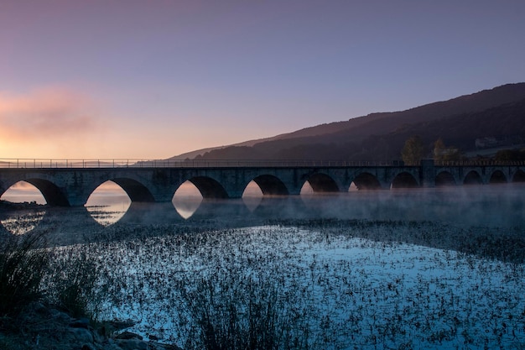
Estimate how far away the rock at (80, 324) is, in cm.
793.4
